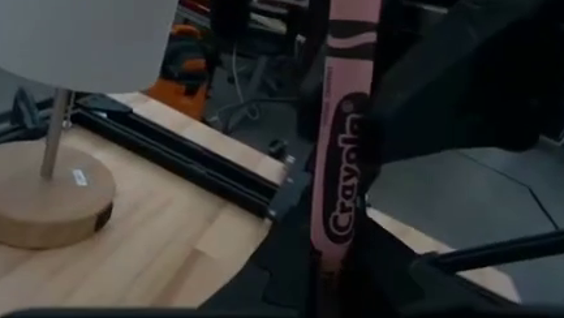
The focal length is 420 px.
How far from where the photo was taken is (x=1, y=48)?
12.10 inches

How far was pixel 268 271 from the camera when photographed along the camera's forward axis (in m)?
0.070

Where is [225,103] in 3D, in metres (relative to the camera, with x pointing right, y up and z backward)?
(-0.383, 0.378, -2.887)

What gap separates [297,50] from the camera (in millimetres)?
177

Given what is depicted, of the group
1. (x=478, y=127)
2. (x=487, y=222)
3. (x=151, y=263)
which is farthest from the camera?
(x=487, y=222)

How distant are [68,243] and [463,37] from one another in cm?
41.6

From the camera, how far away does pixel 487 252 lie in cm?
53.8

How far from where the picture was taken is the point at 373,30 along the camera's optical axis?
7.8cm

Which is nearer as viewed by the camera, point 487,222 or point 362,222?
point 362,222

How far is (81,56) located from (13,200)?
16.7 cm

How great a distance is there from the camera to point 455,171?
3.727m

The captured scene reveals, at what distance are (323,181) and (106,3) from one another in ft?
0.957

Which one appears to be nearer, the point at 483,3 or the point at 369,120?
the point at 369,120

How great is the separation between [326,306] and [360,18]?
0.056 metres

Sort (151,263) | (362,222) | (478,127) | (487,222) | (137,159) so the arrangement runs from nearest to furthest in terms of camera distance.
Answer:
(362,222), (478,127), (151,263), (137,159), (487,222)

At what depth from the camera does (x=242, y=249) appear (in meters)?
0.513

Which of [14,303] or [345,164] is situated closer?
[345,164]

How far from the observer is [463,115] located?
10.0cm

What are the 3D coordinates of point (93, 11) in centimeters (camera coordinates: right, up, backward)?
(-13.9, 10.9, -30.8)

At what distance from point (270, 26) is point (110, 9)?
191mm

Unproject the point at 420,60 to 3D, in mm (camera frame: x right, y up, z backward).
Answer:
(28, 20, -84)

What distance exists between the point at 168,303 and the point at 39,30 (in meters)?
0.261

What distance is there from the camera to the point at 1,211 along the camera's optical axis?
373 millimetres
